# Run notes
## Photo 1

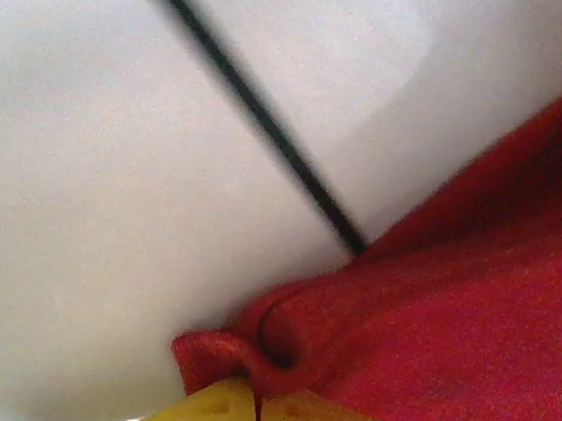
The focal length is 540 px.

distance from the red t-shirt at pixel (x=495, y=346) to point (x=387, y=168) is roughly 45 mm
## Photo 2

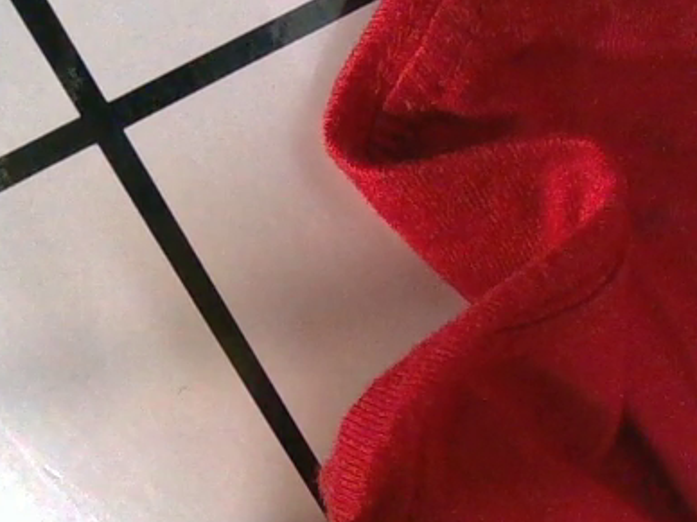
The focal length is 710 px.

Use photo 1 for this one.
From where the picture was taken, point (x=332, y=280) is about 94 mm away.
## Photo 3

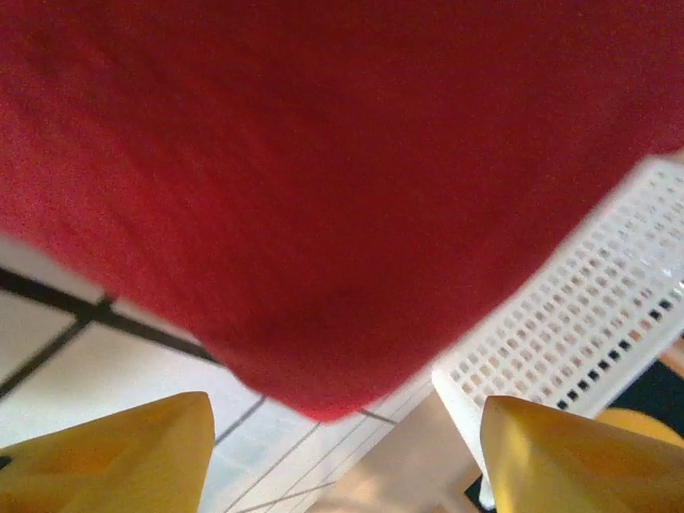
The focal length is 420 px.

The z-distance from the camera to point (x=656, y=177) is 356 mm.
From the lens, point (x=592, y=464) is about 72 mm away.
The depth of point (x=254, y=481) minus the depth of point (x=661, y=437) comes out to -283 mm.
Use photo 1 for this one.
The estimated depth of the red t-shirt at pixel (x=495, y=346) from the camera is 110 mm.
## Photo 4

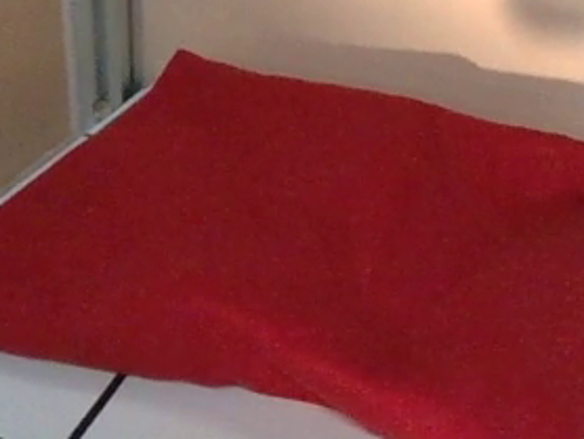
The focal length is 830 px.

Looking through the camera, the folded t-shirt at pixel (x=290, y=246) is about 322 mm away.
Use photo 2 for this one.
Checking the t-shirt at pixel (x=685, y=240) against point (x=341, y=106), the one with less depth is point (x=341, y=106).
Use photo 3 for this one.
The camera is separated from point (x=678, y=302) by 301 mm.
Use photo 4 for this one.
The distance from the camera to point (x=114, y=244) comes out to 318 mm.
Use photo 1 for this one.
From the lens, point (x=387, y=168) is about 93 mm away.
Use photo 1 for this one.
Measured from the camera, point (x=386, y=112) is 90 mm away.
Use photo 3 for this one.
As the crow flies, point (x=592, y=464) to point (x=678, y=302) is 304 mm.
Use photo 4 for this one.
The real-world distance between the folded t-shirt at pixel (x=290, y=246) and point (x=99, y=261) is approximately 72 mm.
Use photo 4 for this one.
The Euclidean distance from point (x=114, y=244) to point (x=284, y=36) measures 231 mm.
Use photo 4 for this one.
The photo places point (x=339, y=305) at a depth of 292 mm.
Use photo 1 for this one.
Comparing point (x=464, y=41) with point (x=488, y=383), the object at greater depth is point (x=488, y=383).
